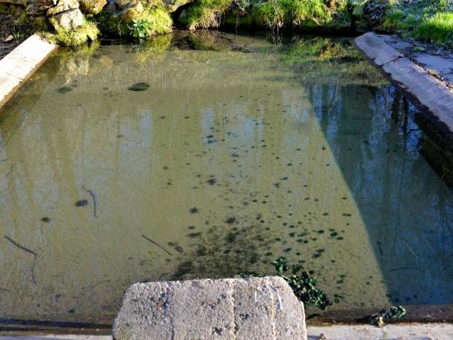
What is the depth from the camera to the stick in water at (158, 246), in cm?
462.9
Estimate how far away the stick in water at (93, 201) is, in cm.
539.8
